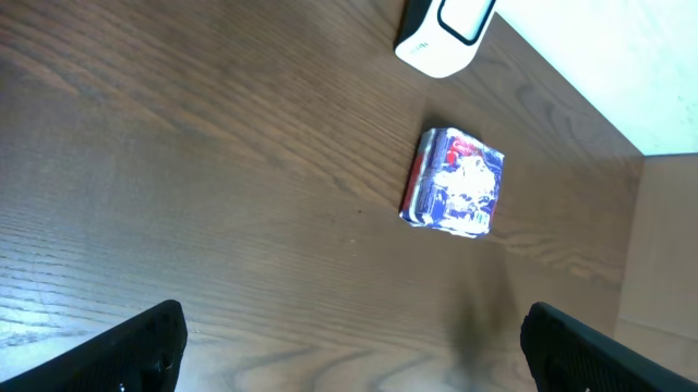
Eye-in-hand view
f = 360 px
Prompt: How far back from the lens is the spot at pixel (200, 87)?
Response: 325 millimeters

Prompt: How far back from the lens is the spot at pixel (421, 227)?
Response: 484 millimeters

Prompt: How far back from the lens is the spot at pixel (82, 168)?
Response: 281 millimeters

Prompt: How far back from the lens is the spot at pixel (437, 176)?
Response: 422 millimeters

